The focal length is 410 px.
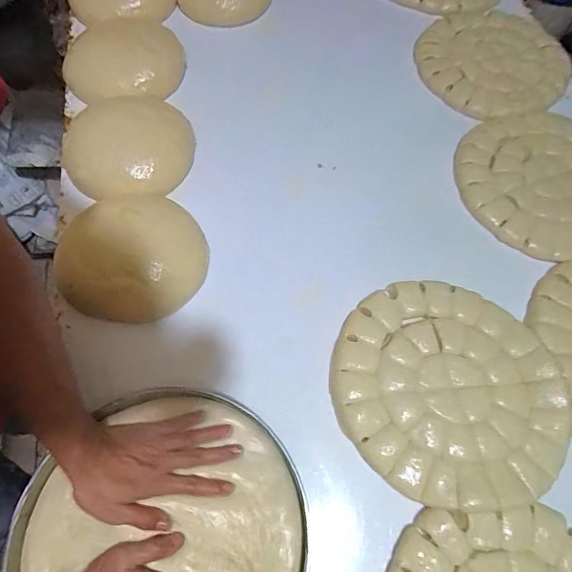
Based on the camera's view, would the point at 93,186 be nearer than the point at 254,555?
No

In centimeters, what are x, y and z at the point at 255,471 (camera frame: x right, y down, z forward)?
(-3.6, 22.5, 49.9)

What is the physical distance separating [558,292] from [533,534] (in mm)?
328

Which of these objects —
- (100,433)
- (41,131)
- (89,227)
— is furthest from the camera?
(41,131)

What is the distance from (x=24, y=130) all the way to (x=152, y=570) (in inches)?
52.93

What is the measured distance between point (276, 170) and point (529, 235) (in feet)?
1.48

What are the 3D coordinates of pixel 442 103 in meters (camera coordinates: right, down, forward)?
(0.286, -0.332, 0.745)

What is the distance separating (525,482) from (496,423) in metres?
0.07

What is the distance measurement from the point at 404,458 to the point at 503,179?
1.530 feet

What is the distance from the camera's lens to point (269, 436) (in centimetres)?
52.0

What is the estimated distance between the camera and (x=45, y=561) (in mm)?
444

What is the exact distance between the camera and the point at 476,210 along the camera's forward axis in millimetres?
661

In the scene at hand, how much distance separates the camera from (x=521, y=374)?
55.4 centimetres

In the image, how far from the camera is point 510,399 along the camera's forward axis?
0.54 meters

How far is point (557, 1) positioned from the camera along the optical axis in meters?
1.26

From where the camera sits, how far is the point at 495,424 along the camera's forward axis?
52.5 centimetres

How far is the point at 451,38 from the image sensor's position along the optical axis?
0.80m

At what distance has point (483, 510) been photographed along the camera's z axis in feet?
1.58

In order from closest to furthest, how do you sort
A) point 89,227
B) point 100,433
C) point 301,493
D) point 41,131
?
point 100,433, point 301,493, point 89,227, point 41,131

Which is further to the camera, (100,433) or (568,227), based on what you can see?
(568,227)

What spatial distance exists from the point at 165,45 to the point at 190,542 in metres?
0.81

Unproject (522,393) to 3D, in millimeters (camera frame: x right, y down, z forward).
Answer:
(315, 144, 544)

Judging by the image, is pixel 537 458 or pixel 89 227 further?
pixel 89 227
